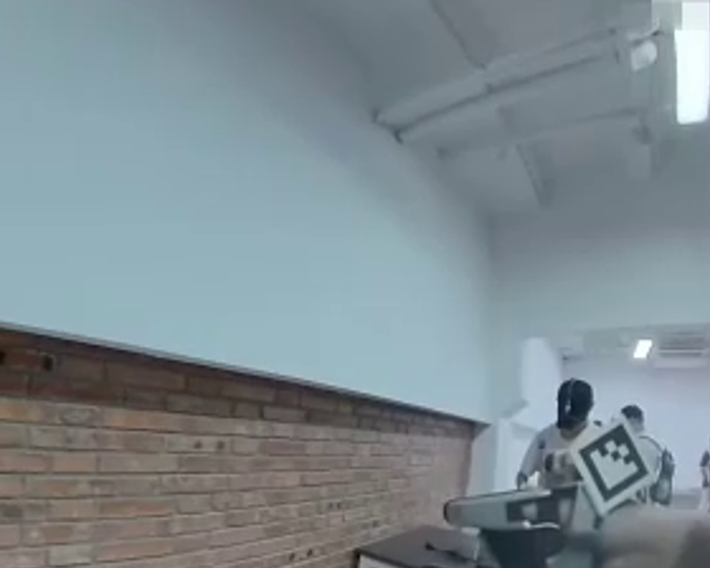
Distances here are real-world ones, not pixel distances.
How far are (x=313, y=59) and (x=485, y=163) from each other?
65.81 inches

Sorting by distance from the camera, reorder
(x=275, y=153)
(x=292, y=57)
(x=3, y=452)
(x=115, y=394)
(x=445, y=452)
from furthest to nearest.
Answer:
(x=445, y=452) → (x=292, y=57) → (x=275, y=153) → (x=115, y=394) → (x=3, y=452)

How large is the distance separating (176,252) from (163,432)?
475 millimetres

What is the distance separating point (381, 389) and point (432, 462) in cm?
105.6

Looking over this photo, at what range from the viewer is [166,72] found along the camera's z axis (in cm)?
98.6

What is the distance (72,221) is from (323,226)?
2.905 feet

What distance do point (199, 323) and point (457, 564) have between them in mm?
1440

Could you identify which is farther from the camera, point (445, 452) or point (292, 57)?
point (445, 452)

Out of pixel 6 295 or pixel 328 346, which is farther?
pixel 328 346

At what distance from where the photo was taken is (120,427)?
75.8cm

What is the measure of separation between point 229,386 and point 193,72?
0.956m

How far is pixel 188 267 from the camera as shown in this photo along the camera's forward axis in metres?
0.893

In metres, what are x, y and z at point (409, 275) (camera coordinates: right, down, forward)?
(0.259, -0.044, 1.990)

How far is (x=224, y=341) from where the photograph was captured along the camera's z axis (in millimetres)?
936

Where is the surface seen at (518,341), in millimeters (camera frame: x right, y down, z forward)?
(1324, 399, 3259)

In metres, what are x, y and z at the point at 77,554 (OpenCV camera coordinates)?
(-0.600, 0.607, 0.564)

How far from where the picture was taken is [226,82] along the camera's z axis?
1189 mm

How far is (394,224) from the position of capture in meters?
1.951

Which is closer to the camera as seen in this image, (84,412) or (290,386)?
(84,412)

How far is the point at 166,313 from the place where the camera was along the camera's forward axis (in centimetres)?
80.5

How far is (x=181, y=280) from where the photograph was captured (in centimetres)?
86.5

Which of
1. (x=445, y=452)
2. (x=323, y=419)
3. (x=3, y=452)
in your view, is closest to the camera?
(x=3, y=452)

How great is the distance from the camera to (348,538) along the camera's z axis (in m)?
1.480
